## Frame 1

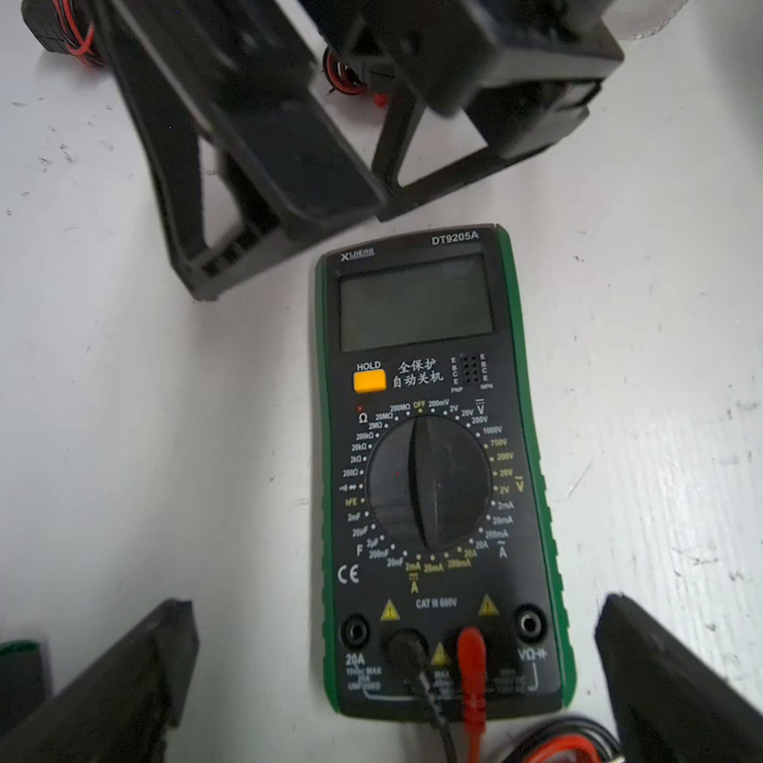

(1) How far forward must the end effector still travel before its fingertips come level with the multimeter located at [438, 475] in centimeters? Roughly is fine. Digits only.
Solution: 6
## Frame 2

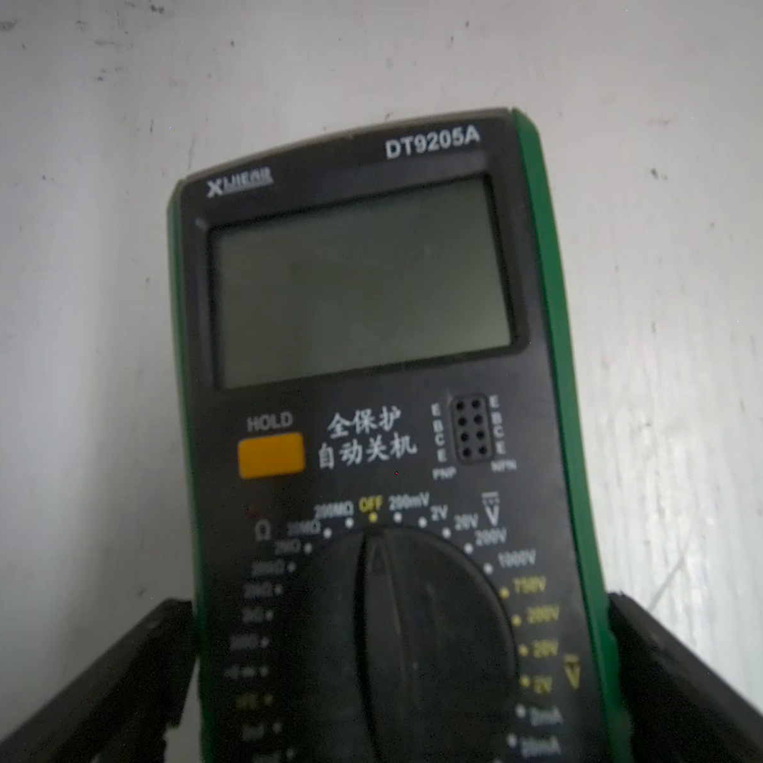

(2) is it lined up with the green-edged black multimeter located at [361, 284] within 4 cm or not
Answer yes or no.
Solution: no
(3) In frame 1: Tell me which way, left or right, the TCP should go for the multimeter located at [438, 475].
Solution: right
